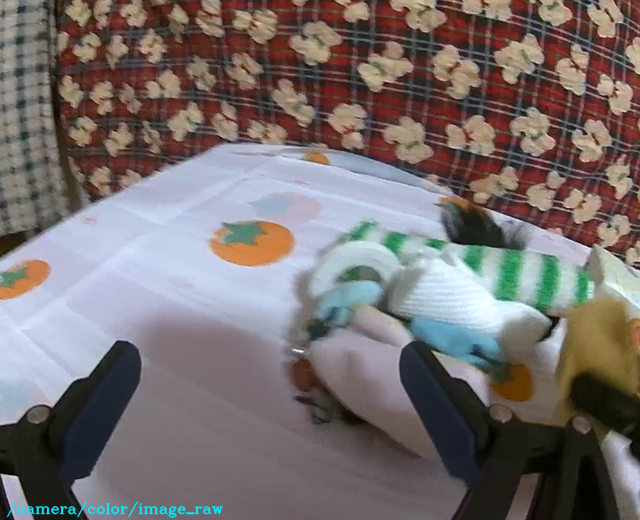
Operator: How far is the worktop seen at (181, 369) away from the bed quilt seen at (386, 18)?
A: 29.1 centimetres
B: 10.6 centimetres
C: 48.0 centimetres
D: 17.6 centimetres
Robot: C
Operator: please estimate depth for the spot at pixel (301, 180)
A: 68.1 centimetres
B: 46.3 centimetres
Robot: B
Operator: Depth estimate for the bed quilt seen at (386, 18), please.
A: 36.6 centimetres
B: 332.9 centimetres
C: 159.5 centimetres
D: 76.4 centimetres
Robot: A
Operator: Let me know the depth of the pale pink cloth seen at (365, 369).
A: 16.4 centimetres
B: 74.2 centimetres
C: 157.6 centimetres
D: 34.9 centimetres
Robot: A
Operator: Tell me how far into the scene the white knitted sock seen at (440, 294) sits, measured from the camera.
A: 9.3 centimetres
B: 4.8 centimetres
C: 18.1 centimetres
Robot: C
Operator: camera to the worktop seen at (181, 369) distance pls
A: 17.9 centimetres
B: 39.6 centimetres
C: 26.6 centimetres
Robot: A
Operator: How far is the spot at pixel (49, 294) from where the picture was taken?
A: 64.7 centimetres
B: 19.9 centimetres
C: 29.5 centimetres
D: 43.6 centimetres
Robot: B
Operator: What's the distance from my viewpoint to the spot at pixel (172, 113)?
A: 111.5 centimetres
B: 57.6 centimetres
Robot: B
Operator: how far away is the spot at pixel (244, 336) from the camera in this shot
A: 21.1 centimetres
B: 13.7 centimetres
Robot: A
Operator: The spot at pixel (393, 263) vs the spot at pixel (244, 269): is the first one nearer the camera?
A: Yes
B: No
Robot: A
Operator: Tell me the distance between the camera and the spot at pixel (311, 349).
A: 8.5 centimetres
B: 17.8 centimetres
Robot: B
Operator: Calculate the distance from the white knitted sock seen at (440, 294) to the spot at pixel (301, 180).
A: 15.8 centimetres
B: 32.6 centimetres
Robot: B
